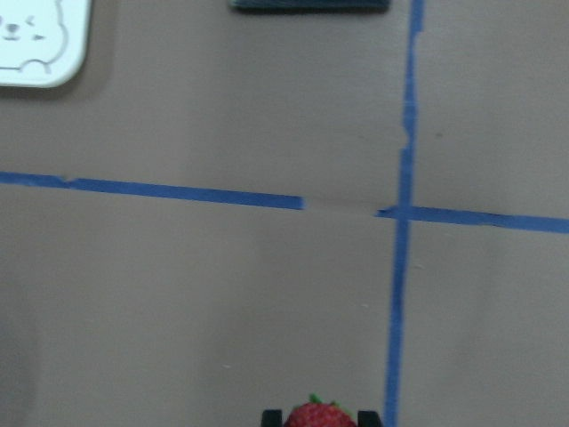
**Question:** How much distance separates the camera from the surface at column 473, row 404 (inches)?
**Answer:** Maybe 11.0 in.

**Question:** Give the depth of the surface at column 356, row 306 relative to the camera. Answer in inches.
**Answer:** Around 11.6 in.

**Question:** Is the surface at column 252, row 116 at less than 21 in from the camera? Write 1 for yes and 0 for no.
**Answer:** 1

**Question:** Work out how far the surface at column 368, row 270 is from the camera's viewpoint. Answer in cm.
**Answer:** Looks like 29.5 cm.

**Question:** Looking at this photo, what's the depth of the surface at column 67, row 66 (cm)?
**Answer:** Close to 32.7 cm.

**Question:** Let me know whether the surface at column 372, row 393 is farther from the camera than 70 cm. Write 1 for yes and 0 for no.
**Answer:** 0

